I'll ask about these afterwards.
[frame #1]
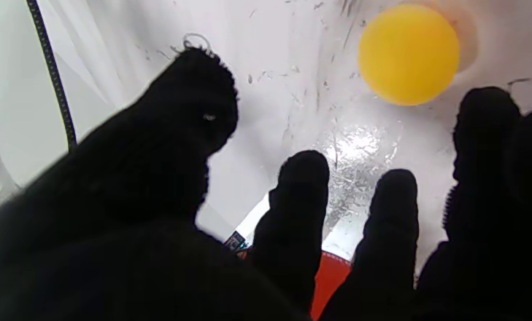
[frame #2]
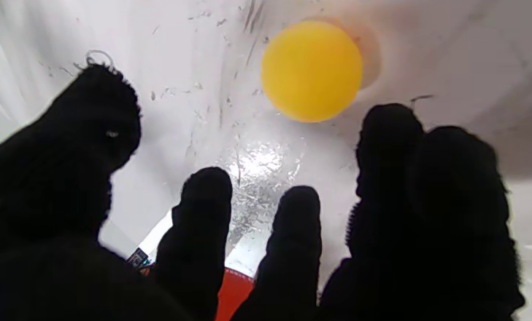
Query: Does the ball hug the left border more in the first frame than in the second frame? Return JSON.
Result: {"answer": "no"}
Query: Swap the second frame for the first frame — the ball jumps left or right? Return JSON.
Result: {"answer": "right"}
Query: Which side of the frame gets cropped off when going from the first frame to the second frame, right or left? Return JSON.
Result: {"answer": "left"}
